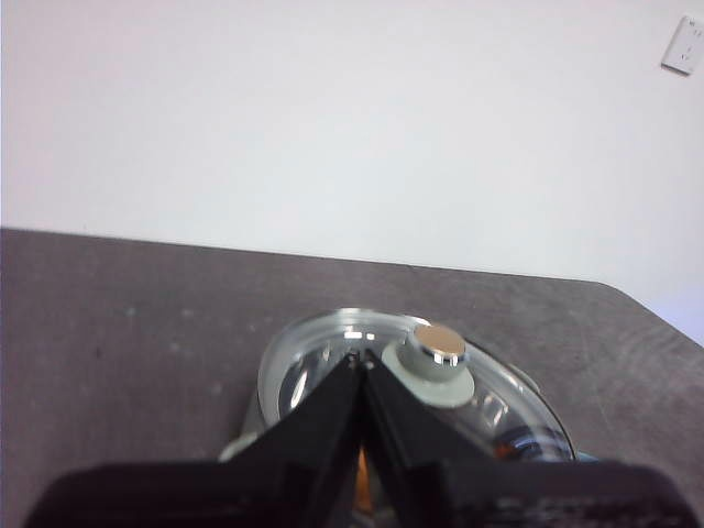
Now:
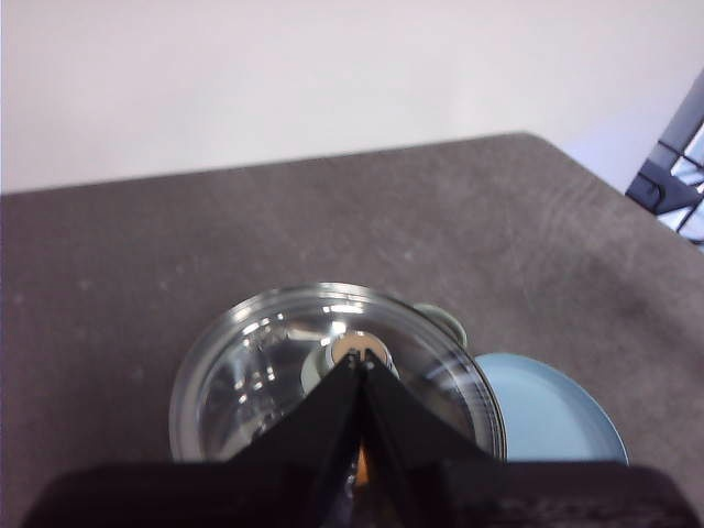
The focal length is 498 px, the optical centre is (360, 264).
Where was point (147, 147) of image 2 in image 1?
[261, 225]
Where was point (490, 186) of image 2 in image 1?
[565, 317]
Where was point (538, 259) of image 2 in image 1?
[616, 385]
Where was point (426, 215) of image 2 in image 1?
[500, 326]
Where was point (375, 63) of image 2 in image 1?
[465, 190]
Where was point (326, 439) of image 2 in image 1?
on the gripper
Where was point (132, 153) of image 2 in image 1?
[248, 227]
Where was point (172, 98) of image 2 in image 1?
[291, 187]
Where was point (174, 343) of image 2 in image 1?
[252, 373]
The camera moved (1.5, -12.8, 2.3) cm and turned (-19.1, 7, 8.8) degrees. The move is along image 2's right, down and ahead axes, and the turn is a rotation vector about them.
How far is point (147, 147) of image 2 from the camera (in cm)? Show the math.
Same point in image 1: (261, 225)
Lens distortion: small
With the camera's turn undone = (261, 225) rotated by (19.1, -7, -8.8) degrees = (165, 66)
Shift in y = 66 - 147 = -81 px
Pixels from centre = 66 - 264 = -198 px
Depth = (focal length * move down - pixels from centre * move ahead) / shift = (498 * (-12.8) - (-198) * 2.3) / (-81) = (-6374.4 - (-455.4)) / (-81) = -5919 / (-81) = 73.1 cm
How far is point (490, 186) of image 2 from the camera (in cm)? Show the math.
Same point in image 1: (565, 317)
Lens distortion: small
With the camera's turn undone = (565, 317) rotated by (19.1, -7, -8.8) degrees = (494, 123)
Shift in y = 123 - 186 = -63 px
Pixels from centre = 123 - 264 = -141 px
Depth = (focal length * move down - pixels from centre * move ahead) / shift = (498 * (-12.8) - (-141) * 2.3) / (-63) = (-6374.4 - (-324.3)) / (-63) = -6050.1 / (-63) = 96.0 cm
